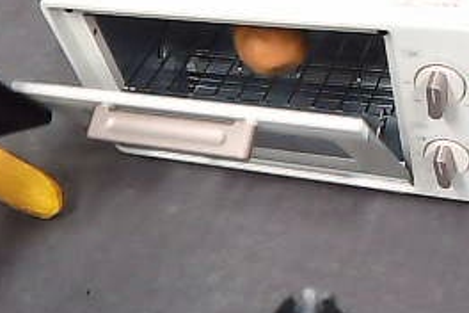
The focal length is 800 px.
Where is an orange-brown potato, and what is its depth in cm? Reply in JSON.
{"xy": [267, 48], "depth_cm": 62.9}
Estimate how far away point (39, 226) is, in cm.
76.0
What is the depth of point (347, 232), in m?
0.690
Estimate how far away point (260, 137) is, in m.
0.655
